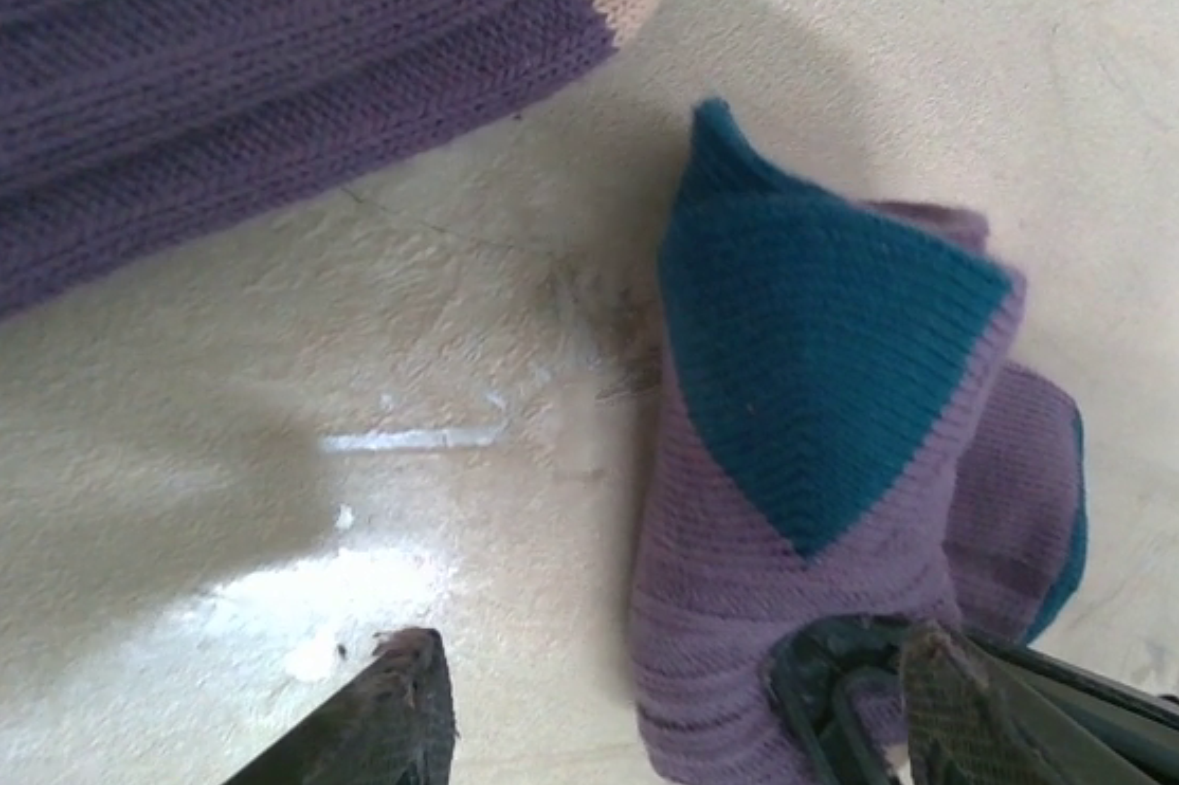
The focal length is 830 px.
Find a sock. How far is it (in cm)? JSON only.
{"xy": [837, 339], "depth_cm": 10.5}
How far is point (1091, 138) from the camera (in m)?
0.188
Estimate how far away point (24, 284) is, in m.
0.072
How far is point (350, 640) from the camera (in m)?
0.115
